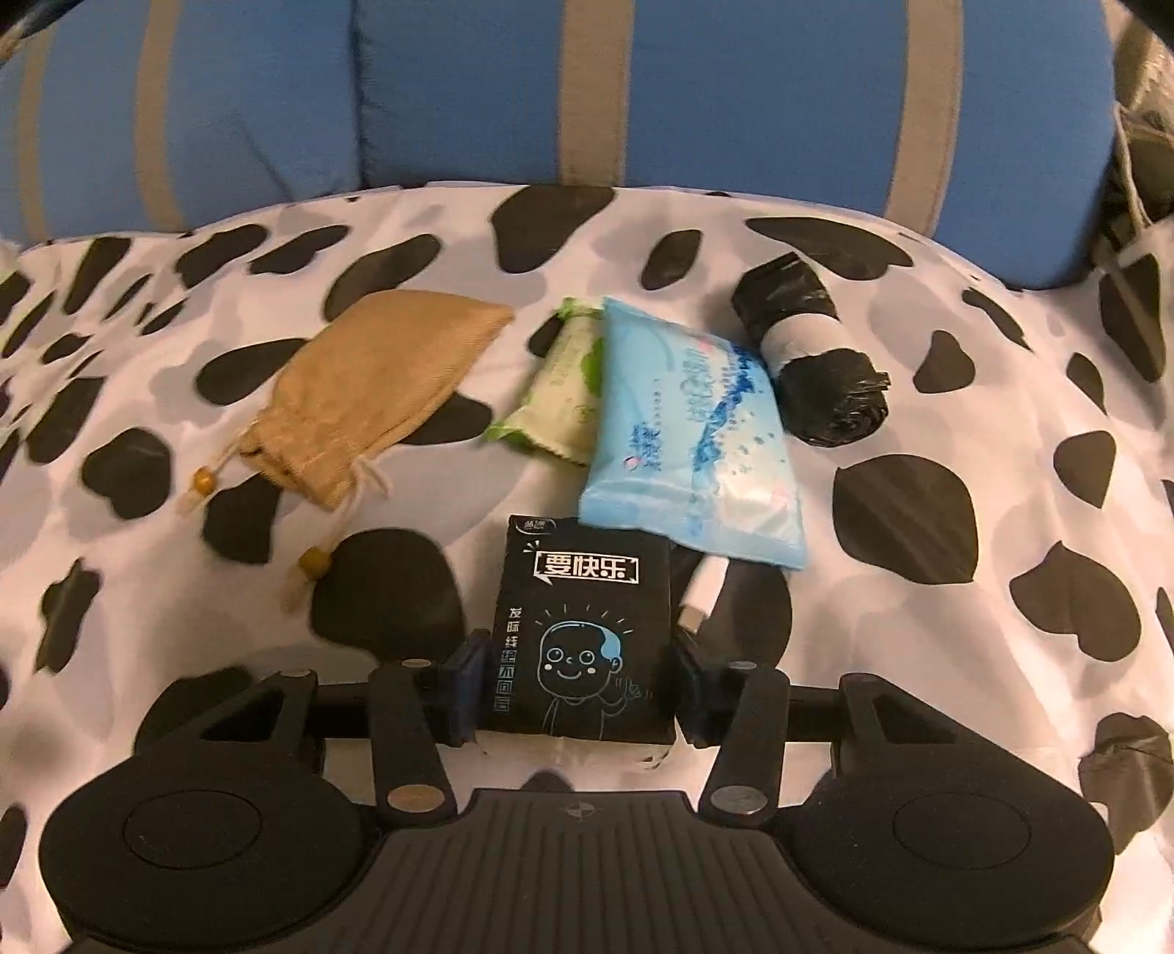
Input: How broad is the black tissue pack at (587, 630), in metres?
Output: Just about 0.042 metres.
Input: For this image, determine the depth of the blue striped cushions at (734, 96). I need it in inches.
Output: Maybe 10.3 inches.
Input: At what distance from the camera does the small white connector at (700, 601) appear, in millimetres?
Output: Estimated at 175 millimetres.
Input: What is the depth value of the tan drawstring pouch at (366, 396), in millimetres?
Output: Roughly 219 millimetres.
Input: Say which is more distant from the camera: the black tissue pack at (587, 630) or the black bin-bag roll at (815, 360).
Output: It would be the black bin-bag roll.
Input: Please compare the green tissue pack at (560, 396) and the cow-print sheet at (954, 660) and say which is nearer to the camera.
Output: I'd say the cow-print sheet.
